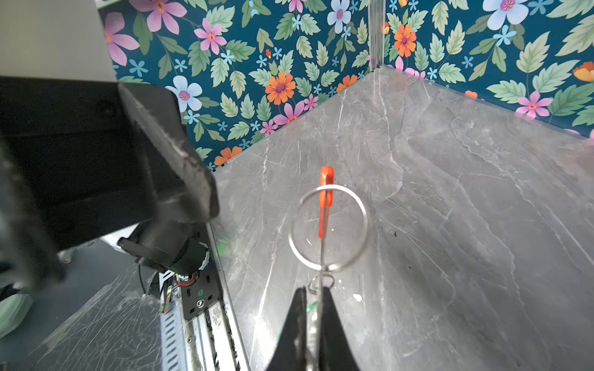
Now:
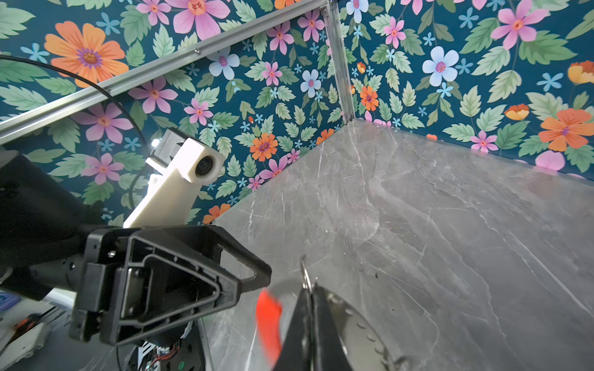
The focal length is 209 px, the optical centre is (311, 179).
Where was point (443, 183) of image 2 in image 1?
[478, 147]
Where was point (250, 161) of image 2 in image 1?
[264, 103]
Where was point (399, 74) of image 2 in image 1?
[450, 10]
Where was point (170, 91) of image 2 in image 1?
[178, 6]
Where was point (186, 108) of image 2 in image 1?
[196, 31]
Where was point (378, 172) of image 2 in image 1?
[406, 129]
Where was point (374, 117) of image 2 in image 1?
[406, 65]
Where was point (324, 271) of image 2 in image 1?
[341, 224]
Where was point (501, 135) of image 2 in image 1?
[558, 99]
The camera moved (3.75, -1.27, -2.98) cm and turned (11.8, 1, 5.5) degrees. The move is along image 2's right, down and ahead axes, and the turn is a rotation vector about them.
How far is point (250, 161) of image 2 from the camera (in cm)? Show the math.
In image 1: (264, 103)
Lens distortion: small
Corrected for the turn = (264, 103) rotated by (-11.8, -1, -5.5) degrees = (258, 153)
Parallax in x = 258 − 250 = 8 px, too small to triangulate
Depth ≈ 72.5 cm
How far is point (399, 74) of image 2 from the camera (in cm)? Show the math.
In image 1: (450, 10)
Lens distortion: small, but non-square pixels can throw off triangulation
Depth ≈ 61.9 cm
